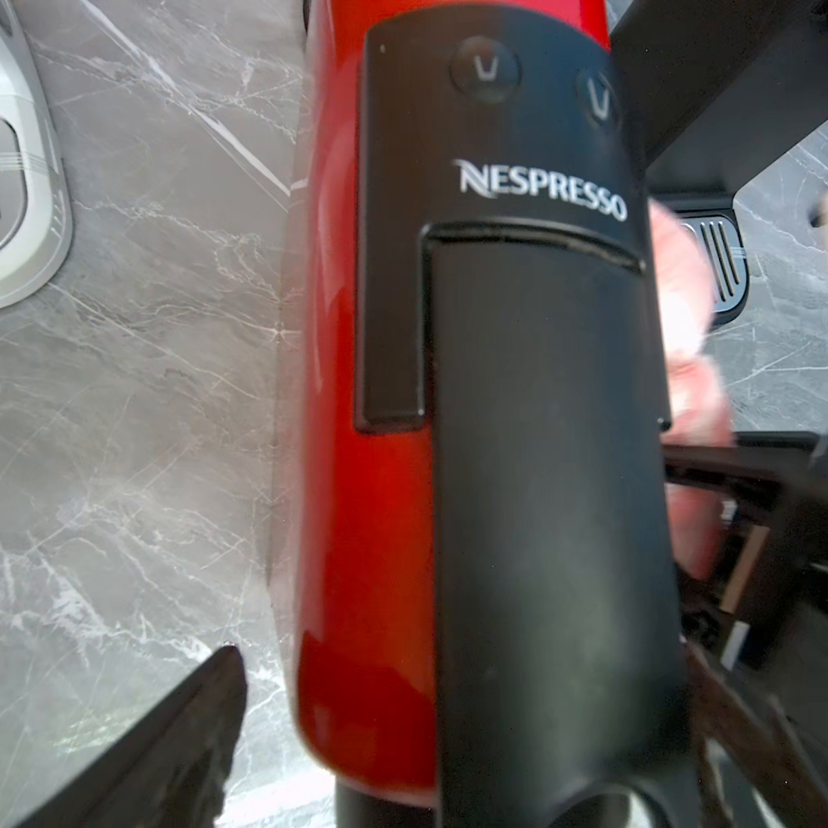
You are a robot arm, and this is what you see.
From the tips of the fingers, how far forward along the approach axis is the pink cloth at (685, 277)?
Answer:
3.8 in
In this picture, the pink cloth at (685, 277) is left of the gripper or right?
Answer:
right
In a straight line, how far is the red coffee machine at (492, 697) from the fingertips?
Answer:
1.1 in
